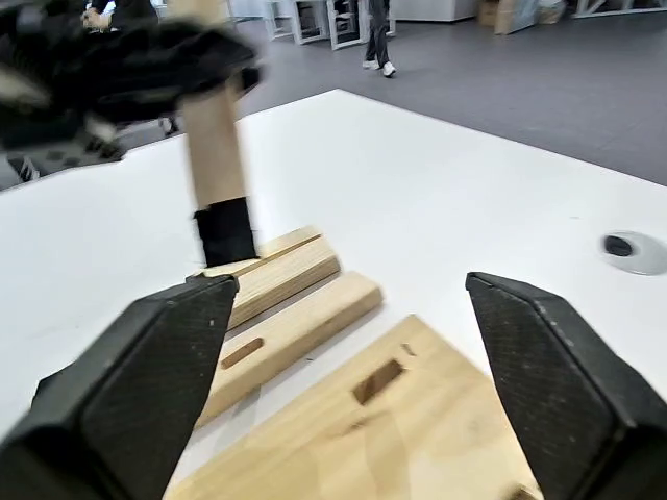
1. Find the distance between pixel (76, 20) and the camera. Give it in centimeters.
It's roughly 12.9 centimeters from the lens.
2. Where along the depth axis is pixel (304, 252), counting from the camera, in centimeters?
Around 30.7 centimeters.
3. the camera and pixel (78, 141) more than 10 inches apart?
no
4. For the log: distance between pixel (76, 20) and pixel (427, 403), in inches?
Around 9.6 inches, point to point.
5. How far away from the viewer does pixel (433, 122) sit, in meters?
0.552 meters or so.
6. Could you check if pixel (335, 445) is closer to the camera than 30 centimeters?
yes
